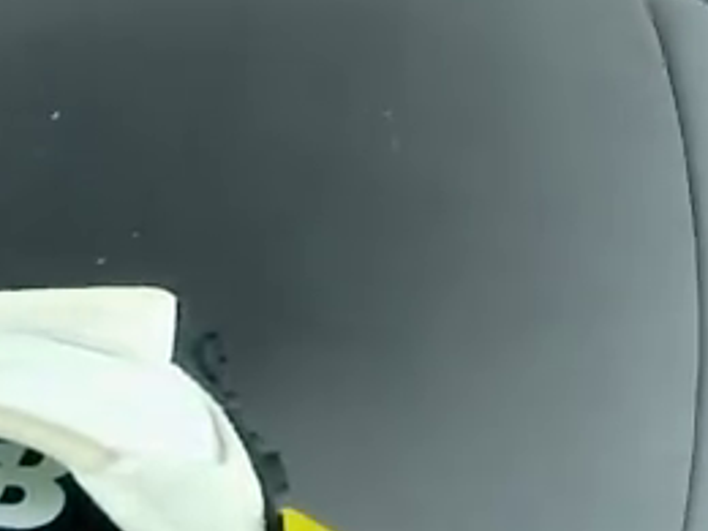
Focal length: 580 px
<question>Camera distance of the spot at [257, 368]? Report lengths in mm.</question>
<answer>approx. 198 millimeters</answer>
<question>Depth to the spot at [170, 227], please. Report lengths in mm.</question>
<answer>approx. 187 millimeters</answer>
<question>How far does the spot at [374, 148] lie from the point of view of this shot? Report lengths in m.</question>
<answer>approx. 0.216 meters</answer>
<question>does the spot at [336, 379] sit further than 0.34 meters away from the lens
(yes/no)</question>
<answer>no</answer>
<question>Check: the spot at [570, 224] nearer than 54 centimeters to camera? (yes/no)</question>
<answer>yes</answer>
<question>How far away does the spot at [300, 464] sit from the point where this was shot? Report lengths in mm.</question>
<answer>approx. 204 millimeters</answer>
